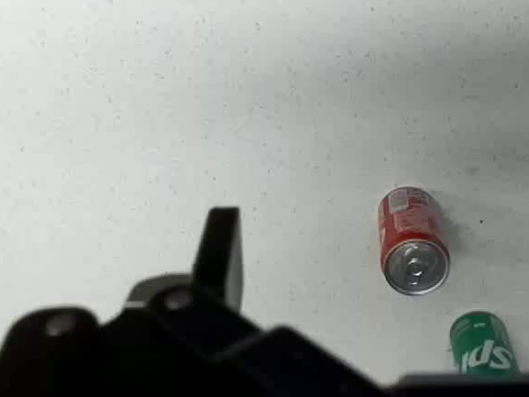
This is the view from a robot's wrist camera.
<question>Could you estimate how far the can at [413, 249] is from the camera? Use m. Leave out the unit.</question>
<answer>0.548</answer>
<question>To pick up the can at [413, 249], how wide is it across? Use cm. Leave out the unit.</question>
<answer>5.1</answer>
